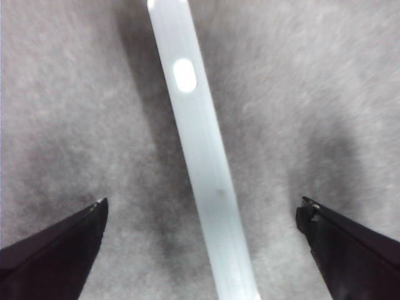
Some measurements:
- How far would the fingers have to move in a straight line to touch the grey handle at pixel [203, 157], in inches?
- Roughly 0.9in.
